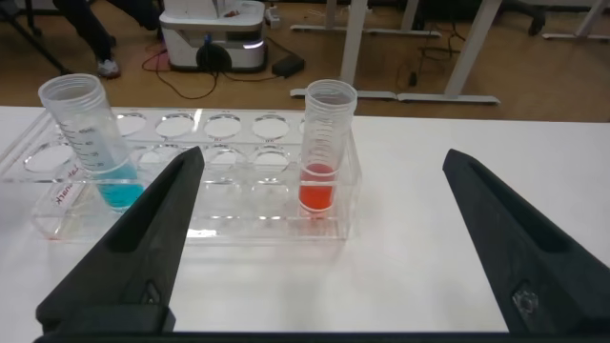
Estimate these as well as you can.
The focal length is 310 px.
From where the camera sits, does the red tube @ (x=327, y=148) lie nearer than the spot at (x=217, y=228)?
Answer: Yes.
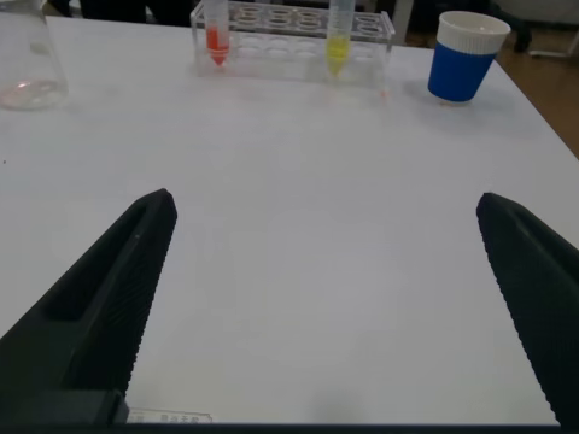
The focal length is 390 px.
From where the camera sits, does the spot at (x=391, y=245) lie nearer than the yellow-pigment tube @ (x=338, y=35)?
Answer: Yes.
